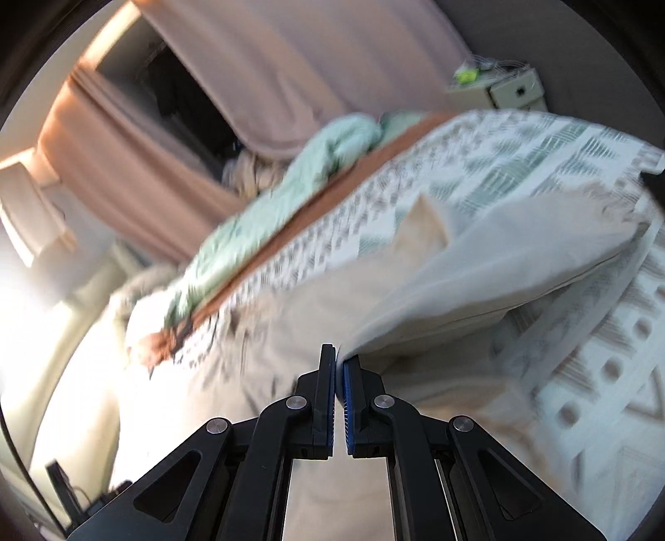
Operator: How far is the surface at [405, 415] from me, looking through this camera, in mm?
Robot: 70mm
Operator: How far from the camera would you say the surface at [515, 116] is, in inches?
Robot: 14.3in
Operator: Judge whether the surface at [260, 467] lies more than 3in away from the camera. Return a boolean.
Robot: false
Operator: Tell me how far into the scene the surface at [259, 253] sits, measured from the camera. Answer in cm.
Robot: 78.9cm
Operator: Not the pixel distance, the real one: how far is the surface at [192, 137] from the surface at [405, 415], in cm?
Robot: 184.9cm
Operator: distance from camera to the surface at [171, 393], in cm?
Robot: 55.7cm
